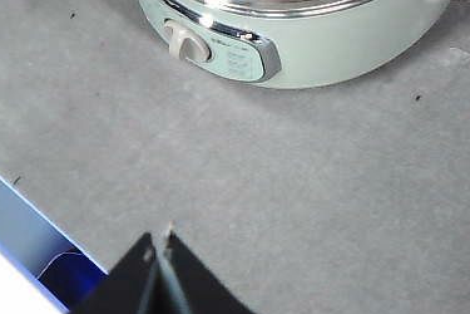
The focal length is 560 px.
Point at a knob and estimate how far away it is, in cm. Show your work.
Location: (187, 45)
Edge pixels: (164, 31), (207, 60)
Size in the image = sqrt((207 - 164)^2 + (60 - 31)^2) = 52 px
Real size: about 3.8 cm
Depth = focal length * real size / size in the image = 560 * 3.8 / 52 = 40.9 cm
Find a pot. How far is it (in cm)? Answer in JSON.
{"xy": [315, 19], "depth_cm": 33.1}
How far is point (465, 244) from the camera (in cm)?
39.5
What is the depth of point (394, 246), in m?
0.405
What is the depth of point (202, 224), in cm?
44.1
